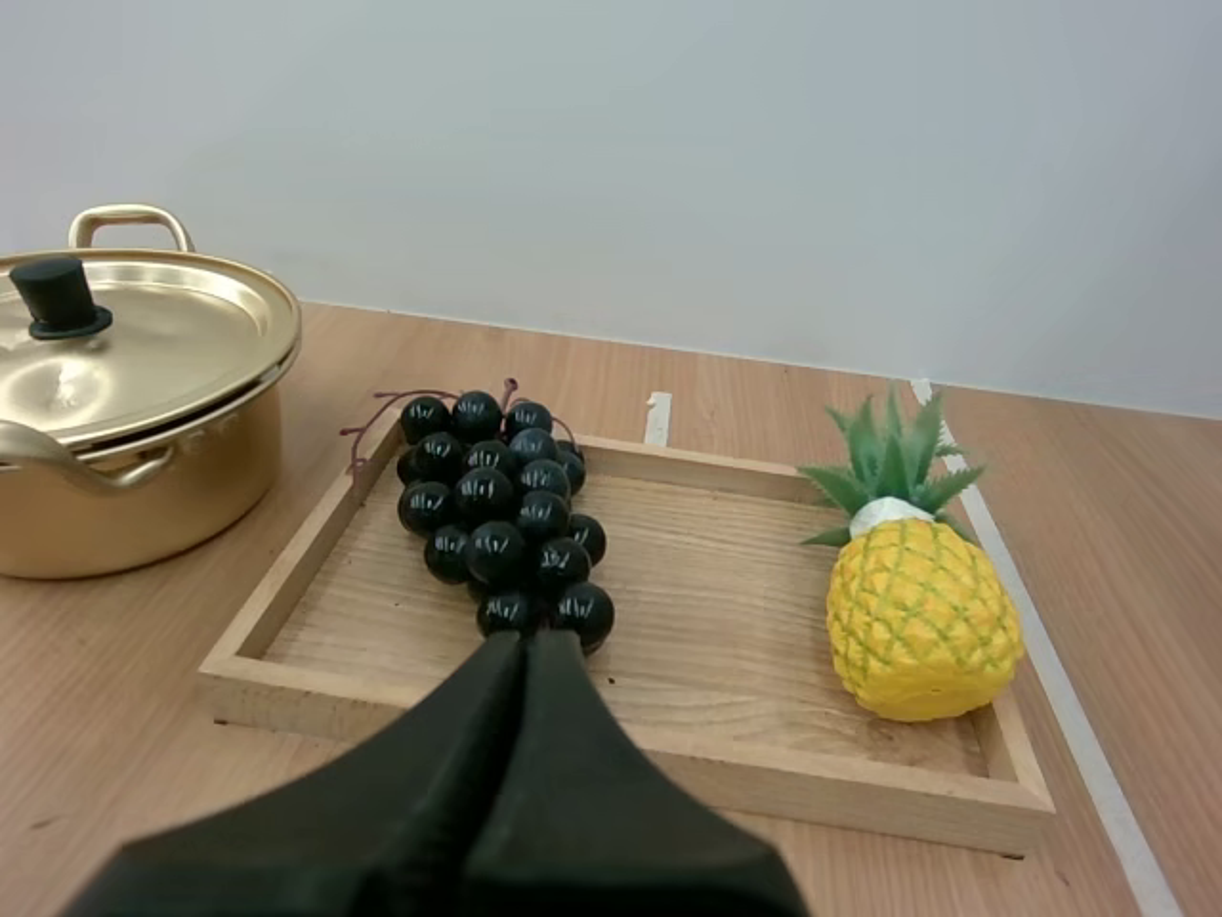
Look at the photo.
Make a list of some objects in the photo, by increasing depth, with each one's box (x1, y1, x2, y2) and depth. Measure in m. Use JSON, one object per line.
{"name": "yellow toy pineapple", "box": [800, 390, 1023, 722], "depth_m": 0.221}
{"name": "black grape bunch", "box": [397, 380, 615, 653], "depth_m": 0.257}
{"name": "gold metal pot", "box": [0, 204, 300, 579], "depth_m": 0.261}
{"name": "wooden tray", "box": [200, 420, 1052, 854], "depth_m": 0.268}

